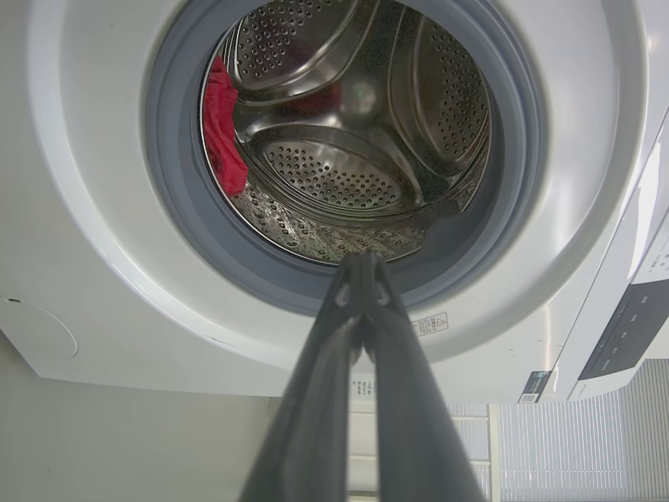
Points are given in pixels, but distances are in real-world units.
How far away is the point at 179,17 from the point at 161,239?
206 millimetres

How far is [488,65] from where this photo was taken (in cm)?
23.9

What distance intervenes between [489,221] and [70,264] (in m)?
0.422

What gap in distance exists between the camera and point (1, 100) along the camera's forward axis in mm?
285

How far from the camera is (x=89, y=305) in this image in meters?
0.407

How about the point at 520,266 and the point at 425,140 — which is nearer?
the point at 520,266

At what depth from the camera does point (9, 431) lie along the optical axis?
506 millimetres

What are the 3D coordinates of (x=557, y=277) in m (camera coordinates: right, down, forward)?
(0.220, 0.027, 0.318)

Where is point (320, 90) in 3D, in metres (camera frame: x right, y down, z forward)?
(-0.025, -0.289, 0.619)

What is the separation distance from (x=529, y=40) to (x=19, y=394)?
75.4 cm

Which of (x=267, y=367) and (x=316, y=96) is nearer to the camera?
(x=267, y=367)

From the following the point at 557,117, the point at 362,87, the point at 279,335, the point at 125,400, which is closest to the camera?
the point at 557,117

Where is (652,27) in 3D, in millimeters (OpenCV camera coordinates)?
(212, -150, 198)

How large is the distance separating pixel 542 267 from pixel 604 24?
21.0 cm

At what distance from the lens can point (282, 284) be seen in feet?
1.284

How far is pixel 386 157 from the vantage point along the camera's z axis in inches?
26.71

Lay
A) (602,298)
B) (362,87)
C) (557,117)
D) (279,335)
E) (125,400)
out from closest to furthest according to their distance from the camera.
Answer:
(557,117) < (602,298) < (279,335) < (362,87) < (125,400)

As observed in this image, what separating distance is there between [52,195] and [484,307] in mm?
436

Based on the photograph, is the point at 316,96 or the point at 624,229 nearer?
the point at 624,229

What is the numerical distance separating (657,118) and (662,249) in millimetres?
136

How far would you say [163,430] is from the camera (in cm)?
85.5

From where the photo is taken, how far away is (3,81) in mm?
275

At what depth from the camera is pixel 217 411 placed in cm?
110.6
